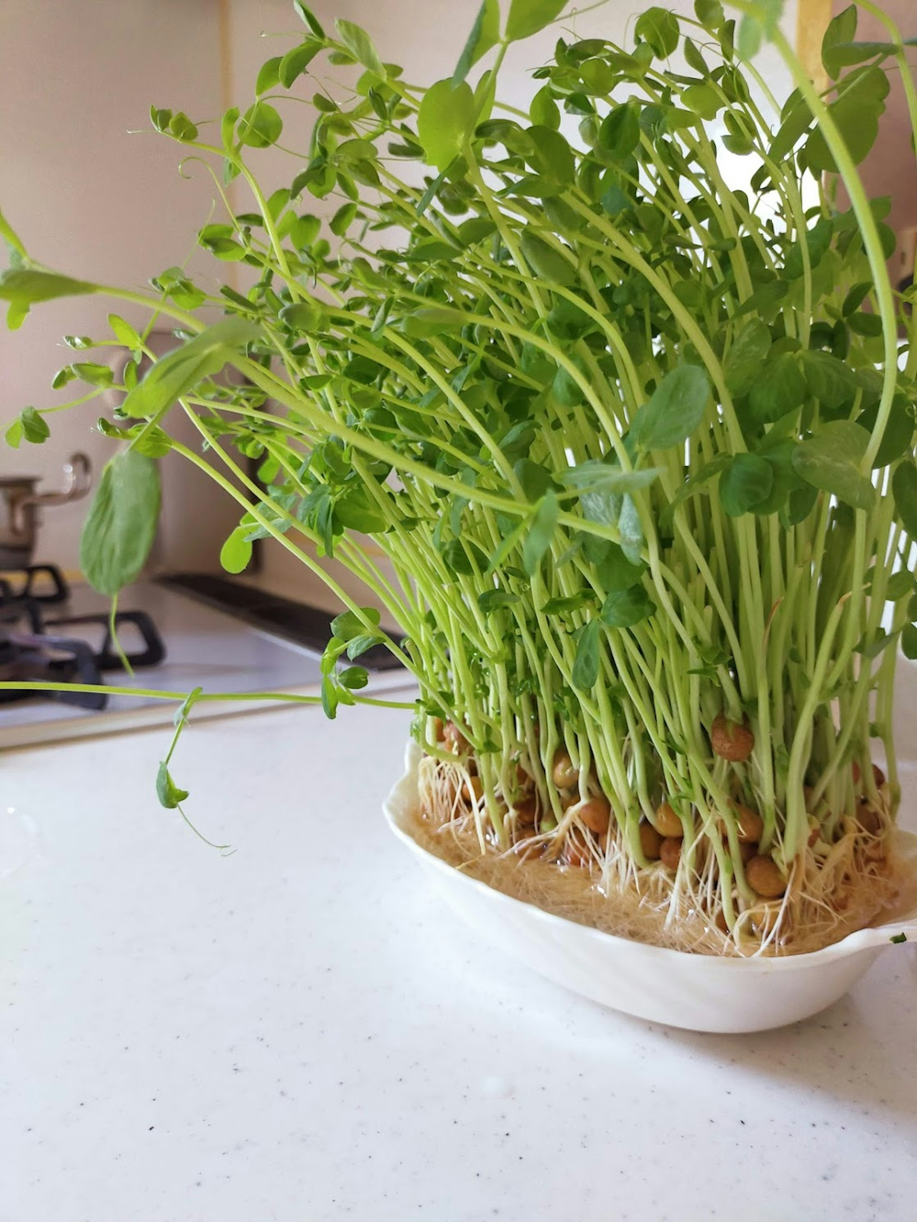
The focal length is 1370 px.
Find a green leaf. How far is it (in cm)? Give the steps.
Position in the image: (120, 522)
Opposite edges: (103, 593), (138, 454)
Span in pixels = √((138 − 103)² + (593 − 454)²) = 143 px
Actual span ≈ 3.2 cm
Depth = focal length × actual span ÷ span in pixels = 1370 × 3.2 ÷ 143 = 30.7 cm
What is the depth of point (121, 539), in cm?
30.4
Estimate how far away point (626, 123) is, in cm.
38.2
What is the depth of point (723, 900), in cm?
45.4
